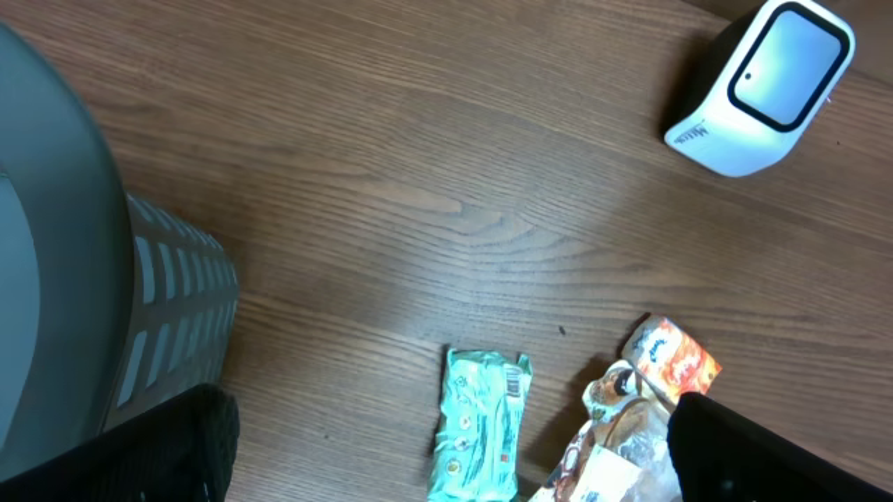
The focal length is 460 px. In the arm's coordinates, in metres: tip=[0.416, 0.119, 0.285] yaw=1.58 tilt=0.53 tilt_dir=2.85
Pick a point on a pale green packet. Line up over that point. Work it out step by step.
Pale green packet: pixel (484, 381)
Spot straight below the gripper: (388, 309)
Gap right in the picture ≈ 0.077 m
Gap up in the picture ≈ -0.057 m
Picture right, in the arm's axes = (cos(yaw), sin(yaw)) = (cos(1.58), sin(1.58)) = (-0.009, 1.000)
Picture up, in the arm's axes = (-sin(yaw), cos(yaw)) = (-1.000, -0.009)
Move = gap right × picture right + gap up × picture up = 0.077 × (-0.009, 1.000) + (-0.057) × (-1.000, -0.009) = (0.056, 0.078) m
Target = tip + move = (0.416, 0.119) + (0.056, 0.078) = (0.472, 0.197) m
Length of the move = √(0.056² + 0.078²) = 0.096 m
Lined up already (within 0.02 m)? 0.096 ≥ 0.02, so no
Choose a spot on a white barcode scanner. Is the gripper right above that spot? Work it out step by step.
White barcode scanner: pixel (779, 56)
Spot straight below the gripper: (388, 309)
Gap right in the picture ≈ 0.304 m
Gap up in the picture ≈ 0.205 m
Picture right, in the arm's axes = (cos(yaw), sin(yaw)) = (cos(1.58), sin(1.58)) = (-0.009, 1.000)
Picture up, in the arm's axes = (-sin(yaw), cos(yaw)) = (-1.000, -0.009)
Move = gap right × picture right + gap up × picture up = 0.304 × (-0.009, 1.000) + 0.205 × (-1.000, -0.009) = (-0.208, 0.302) m
Target = tip + move = (0.416, 0.119) + (-0.208, 0.302) = (0.208, 0.421) m
Length of the move = √((-0.208)² + 0.302²) = 0.367 m
Lined up (within 0.02 m)? 0.367 ≥ 0.02, so no
